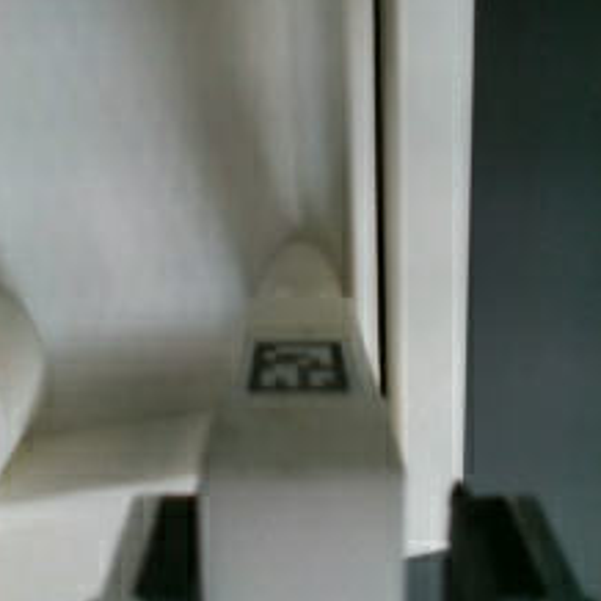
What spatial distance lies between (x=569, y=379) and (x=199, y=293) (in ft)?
0.482

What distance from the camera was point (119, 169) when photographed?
15.4 cm

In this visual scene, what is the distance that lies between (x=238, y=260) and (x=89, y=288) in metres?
0.055

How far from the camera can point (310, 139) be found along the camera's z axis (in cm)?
15.2

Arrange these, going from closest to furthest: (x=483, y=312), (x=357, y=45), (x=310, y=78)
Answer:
(x=357, y=45) → (x=310, y=78) → (x=483, y=312)

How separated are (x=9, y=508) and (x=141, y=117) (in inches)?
3.54

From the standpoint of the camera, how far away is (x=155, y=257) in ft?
0.525

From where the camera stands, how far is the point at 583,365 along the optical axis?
0.173 metres

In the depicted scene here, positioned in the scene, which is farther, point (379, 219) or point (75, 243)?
point (75, 243)

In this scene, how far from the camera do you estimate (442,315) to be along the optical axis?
0.454 feet

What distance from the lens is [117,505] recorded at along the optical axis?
0.153m

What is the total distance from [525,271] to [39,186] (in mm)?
178

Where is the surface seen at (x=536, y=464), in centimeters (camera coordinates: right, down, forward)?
(9.8, 3.8, 18.2)

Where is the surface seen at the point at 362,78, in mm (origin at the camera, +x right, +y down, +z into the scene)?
(18, -36, 124)

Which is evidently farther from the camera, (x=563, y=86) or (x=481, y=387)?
(x=481, y=387)

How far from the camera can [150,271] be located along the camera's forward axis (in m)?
0.161

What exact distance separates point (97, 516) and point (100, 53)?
0.293ft

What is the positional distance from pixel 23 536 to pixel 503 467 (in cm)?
18.4

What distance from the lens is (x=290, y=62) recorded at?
14.7 centimetres

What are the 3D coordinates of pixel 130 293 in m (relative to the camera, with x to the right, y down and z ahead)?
(-0.063, -0.001, 0.163)

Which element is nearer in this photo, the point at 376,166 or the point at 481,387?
the point at 376,166

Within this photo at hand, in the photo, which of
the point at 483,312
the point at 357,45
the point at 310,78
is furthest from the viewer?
the point at 483,312

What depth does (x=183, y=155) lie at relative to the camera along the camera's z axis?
0.502 ft
